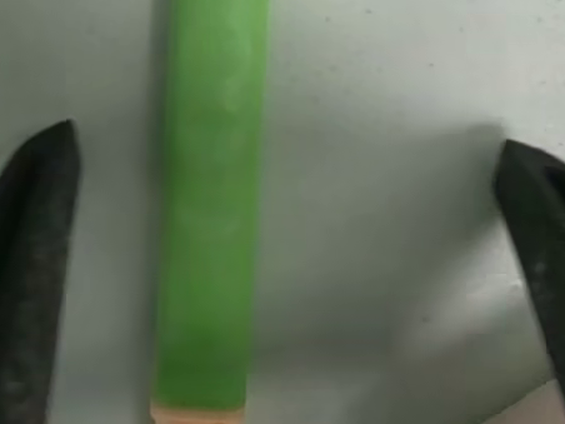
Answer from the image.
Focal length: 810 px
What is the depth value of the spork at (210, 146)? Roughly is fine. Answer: Its depth is about 0.12 metres.
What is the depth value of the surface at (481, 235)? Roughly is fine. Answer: Its depth is about 0.13 metres.
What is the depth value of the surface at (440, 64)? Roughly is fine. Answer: Its depth is about 0.13 metres.
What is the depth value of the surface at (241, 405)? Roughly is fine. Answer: Its depth is about 0.13 metres.
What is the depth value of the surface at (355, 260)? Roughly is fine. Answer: Its depth is about 0.13 metres.
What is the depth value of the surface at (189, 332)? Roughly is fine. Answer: Its depth is about 0.13 metres.
